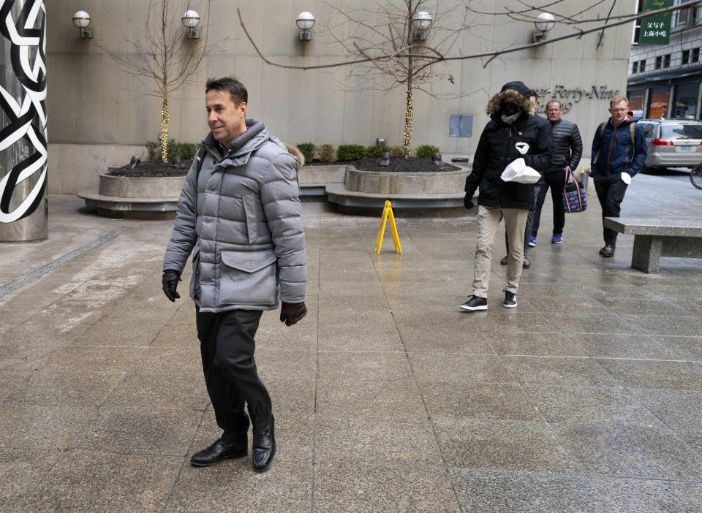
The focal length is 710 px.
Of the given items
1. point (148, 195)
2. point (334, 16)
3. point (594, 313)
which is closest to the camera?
point (594, 313)

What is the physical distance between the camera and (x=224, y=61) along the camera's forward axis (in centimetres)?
1739

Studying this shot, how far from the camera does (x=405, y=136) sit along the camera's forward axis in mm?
16266

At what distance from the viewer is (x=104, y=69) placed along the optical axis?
17.2 m

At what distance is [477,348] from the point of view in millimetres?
5859

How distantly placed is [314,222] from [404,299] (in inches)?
230

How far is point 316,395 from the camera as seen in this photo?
476cm

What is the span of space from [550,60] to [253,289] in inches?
638

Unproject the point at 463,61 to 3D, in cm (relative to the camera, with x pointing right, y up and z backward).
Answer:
(283, 487, -1784)

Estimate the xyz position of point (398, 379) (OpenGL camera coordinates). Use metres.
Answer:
(0.34, -0.88, -5.09)

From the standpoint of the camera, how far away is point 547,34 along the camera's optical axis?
17688mm

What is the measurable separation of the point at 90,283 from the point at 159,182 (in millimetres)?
5809

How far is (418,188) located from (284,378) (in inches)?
365

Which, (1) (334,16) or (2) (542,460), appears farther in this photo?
(1) (334,16)

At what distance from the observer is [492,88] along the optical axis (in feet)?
59.1

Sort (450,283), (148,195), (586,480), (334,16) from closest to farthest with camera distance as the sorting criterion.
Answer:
(586,480) → (450,283) → (148,195) → (334,16)

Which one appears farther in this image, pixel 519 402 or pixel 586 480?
pixel 519 402

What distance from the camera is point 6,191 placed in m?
10.0

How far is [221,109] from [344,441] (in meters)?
1.96

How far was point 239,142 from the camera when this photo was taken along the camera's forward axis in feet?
11.5

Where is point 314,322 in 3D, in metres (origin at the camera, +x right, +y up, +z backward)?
(-0.34, -0.60, -6.52)

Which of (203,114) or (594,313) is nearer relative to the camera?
(594,313)

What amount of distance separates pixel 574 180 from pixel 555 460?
23.2 ft
